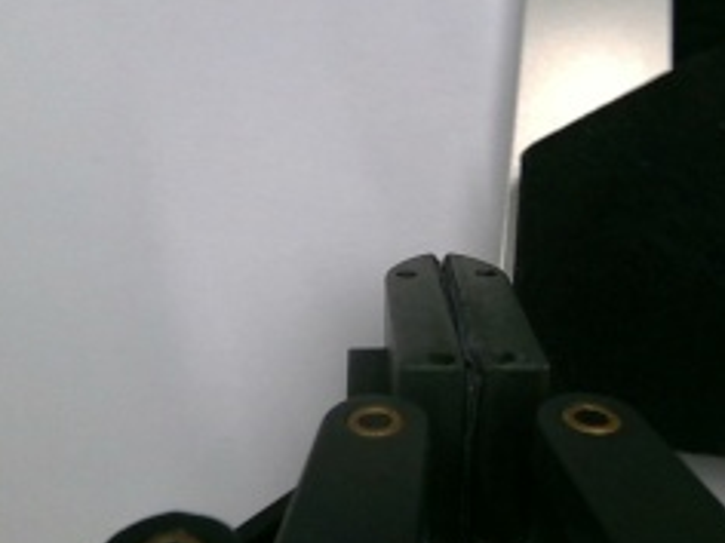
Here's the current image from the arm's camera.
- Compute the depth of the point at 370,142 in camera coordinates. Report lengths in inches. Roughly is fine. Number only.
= 5
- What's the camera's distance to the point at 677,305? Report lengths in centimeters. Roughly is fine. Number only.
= 12
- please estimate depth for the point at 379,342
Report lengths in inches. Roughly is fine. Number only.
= 4
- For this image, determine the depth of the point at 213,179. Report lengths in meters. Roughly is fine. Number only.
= 0.13
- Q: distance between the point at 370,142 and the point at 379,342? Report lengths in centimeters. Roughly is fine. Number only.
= 4
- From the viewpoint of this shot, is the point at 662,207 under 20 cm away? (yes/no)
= yes
